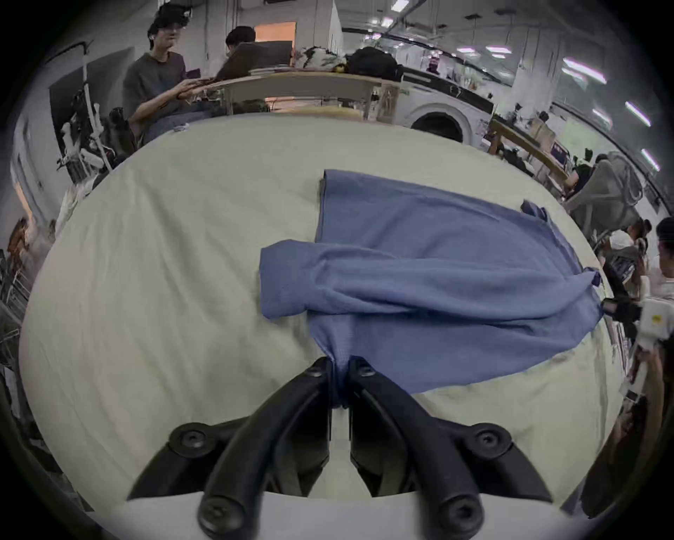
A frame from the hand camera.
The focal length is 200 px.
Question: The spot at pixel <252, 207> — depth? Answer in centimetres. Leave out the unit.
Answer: 21

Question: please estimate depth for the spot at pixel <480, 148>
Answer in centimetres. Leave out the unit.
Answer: 87

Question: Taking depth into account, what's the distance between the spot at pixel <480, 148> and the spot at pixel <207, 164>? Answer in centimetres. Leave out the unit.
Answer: 139

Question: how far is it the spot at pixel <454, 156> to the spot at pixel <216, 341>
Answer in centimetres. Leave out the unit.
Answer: 68

